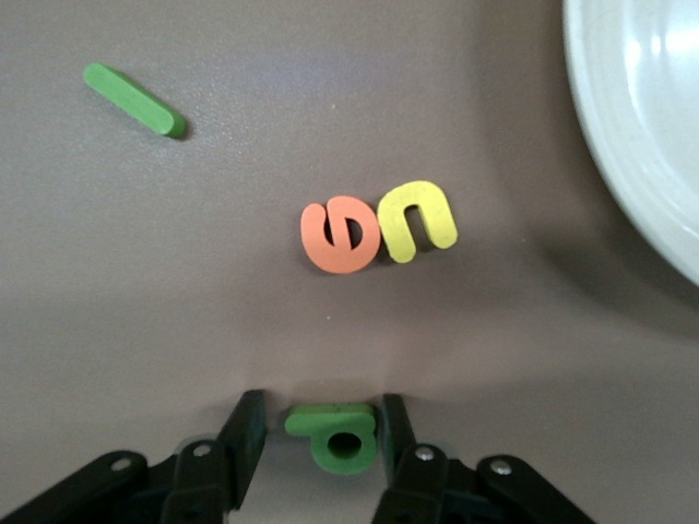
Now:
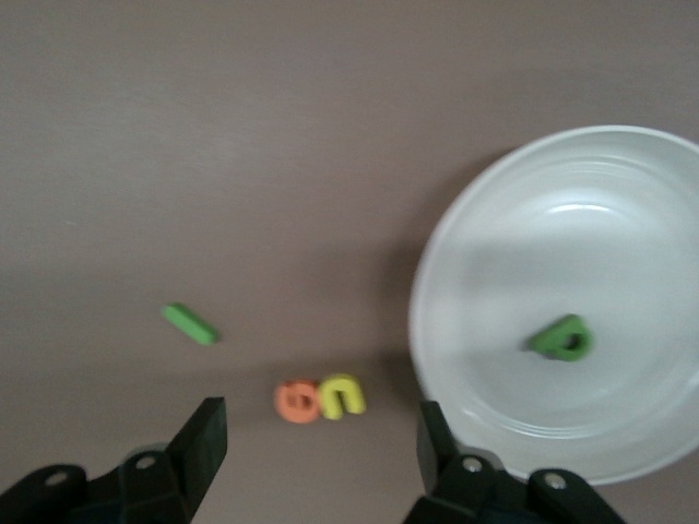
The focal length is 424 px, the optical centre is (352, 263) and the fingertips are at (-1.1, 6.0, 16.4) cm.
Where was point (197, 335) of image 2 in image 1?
[150, 118]
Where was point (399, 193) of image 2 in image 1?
out of view
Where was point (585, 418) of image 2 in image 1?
out of view
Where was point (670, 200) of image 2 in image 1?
out of view
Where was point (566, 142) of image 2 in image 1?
out of view
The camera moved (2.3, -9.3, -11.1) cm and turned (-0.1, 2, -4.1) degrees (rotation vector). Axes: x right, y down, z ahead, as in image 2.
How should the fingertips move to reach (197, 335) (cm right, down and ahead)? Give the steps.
Match in image 1: (150, 118)
Lens distortion: small
Corrected for the turn = (150, 118) rotated by (0.1, -2, 4.1) degrees = (143, 100)
Disparity in y = 100 - 335 = -235 px
Pixels from centre = 100 - 263 = -163 px
Depth = (focal length * move down - pixels from centre * move ahead) / disparity = (424 * (-9.3) - (-163) * (-11.1)) / (-235) = (-3943.2 - 1809.3) / (-235) = -5752.5 / (-235) = 24.5 cm
Right of the camera = (x - centre x) * depth / focal length = (197 - 352) * 24.5 / 424 = -9.0 cm
Down from the camera = (y - centre y) * depth / focal length = (335 - 263) * 24.5 / 424 = 4.2 cm
Offset = (right, down, depth) - fingertips = (-9.0, 4.2, 24.5) - (-1.1, 6.0, 16.4) = (-7.9, -1.8, 8.1) cm
Between the fingers? no
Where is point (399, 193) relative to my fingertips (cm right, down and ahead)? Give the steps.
Match in image 1: out of view, so can't triangulate
Estimated depth: about 23.7 cm
Right of the camera = (x - centre x) * depth / focal length = (399 - 352) * 23.7 / 424 = 2.6 cm
Down from the camera = (y - centre y) * depth / focal length = (193 - 263) * 23.7 / 424 = -3.9 cm
Offset = (right, down, depth) - fingertips = (2.6, -3.9, 23.7) - (-1.1, 6.0, 16.4) = (3.7, -9.9, 7.3) cm
Between the fingers? no
